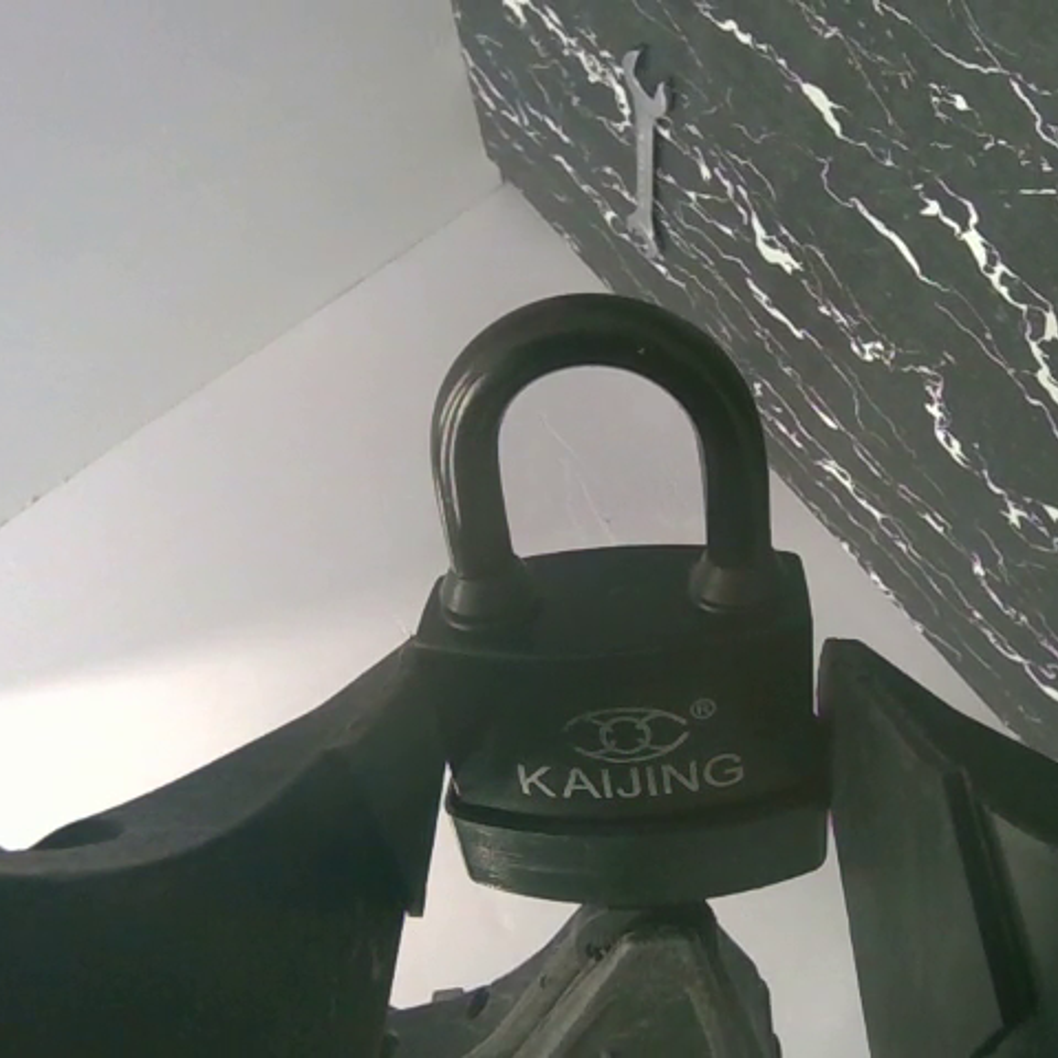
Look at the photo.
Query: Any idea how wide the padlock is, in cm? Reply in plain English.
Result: Around 5.7 centimeters across.
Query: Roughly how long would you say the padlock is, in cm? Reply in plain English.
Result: 8.7 centimeters end to end.
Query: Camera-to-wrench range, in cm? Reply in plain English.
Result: 54.8 centimeters or so.
